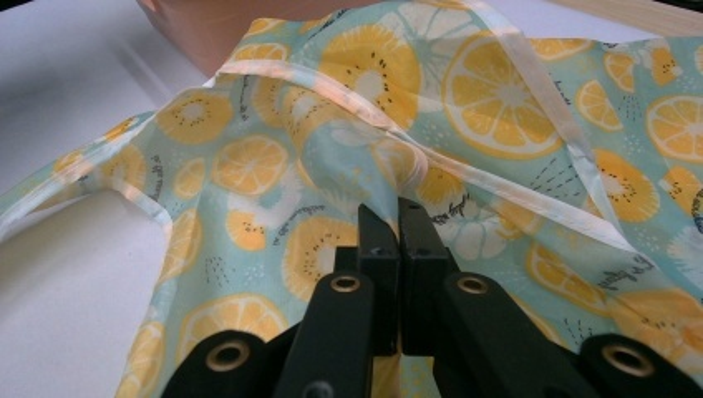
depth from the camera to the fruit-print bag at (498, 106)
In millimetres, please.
163mm
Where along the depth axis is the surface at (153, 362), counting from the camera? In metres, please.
0.148m
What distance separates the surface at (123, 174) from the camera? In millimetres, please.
215mm
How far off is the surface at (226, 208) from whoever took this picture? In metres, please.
0.199m
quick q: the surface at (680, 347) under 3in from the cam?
No
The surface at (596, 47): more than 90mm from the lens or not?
Yes
